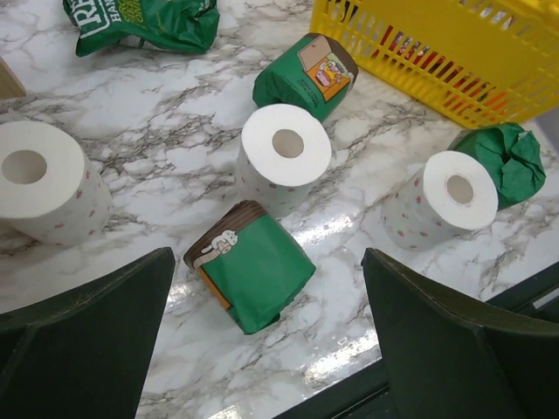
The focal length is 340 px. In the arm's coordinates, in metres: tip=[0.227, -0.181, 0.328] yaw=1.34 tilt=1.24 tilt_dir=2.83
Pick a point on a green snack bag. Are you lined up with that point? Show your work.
Green snack bag: at (249, 261)
Where the gripper would land if it went straight down: (231, 306)
Offset right in the picture ≈ 0.016 m
Offset up in the picture ≈ 0.045 m
Picture right, in the arm's axes = (cos(yaw), sin(yaw)) = (cos(1.34), sin(1.34)) = (0.229, 0.973)
Picture up, in the arm's axes = (-sin(yaw), cos(yaw)) = (-0.973, 0.229)
Move = offset right · picture right + offset up · picture up = 0.016 · (0.229, 0.973) + 0.045 · (-0.973, 0.229) = (-0.040, 0.026) m
Target = tip + move = (0.227, -0.181) + (-0.040, 0.026) = (0.187, -0.155) m
Length of the move = √((-0.040)² + 0.026²) = 0.048 m
Lined up (within 0.02 m)? 0.048 ≥ 0.02, so no
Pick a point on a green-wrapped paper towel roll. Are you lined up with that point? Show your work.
Green-wrapped paper towel roll: at (313, 74)
Where the gripper would land if it went straight down: (231, 306)
Offset right in the picture ≈ 0.092 m
Offset up in the picture ≈ 0.295 m
Picture right, in the arm's axes = (cos(yaw), sin(yaw)) = (cos(1.34), sin(1.34)) = (0.229, 0.973)
Picture up, in the arm's axes = (-sin(yaw), cos(yaw)) = (-0.973, 0.229)
Move = offset right · picture right + offset up · picture up = 0.092 · (0.229, 0.973) + 0.295 · (-0.973, 0.229) = (-0.266, 0.157) m
Target = tip + move = (0.227, -0.181) + (-0.266, 0.157) = (-0.039, -0.024) m
Length of the move = √((-0.266)² + 0.157²) = 0.309 m
Lined up (within 0.02 m)? 0.309 ≥ 0.02, so no
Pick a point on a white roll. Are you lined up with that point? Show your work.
White roll: at (57, 201)
Where the gripper would land if it went straight down: (231, 306)
Offset right in the picture ≈ -0.174 m
Offset up in the picture ≈ 0.095 m
Picture right, in the arm's axes = (cos(yaw), sin(yaw)) = (cos(1.34), sin(1.34)) = (0.229, 0.973)
Picture up, in the arm's axes = (-sin(yaw), cos(yaw)) = (-0.973, 0.229)
Move = offset right · picture right + offset up · picture up = -0.174 · (0.229, 0.973) + 0.095 · (-0.973, 0.229) = (-0.132, -0.148) m
Target = tip + move = (0.227, -0.181) + (-0.132, -0.148) = (0.095, -0.329) m
Length of the move = √((-0.132)² + (-0.148)²) = 0.198 m
Lined up (within 0.02 m)? 0.198 ≥ 0.02, so no
